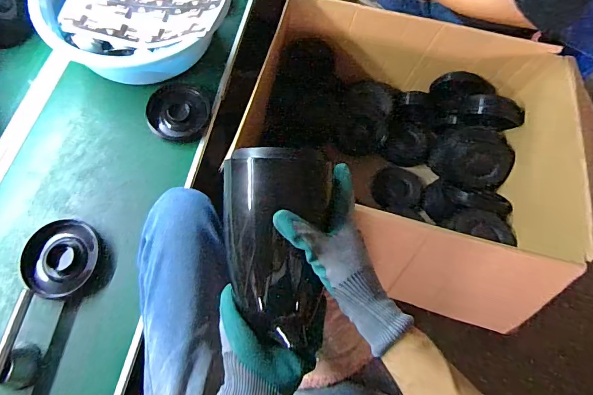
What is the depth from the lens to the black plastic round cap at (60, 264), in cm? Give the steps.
Opposite edges: (20, 259), (99, 259)
True size parallel to the image plane ≈ 12.7 cm
Apparent size = 99 - 20 = 79 px
Focal length ≈ 380 px
Distance from the camera = focal length * true size / apparent size = 380 * 12.7 / 79 = 61.1 cm
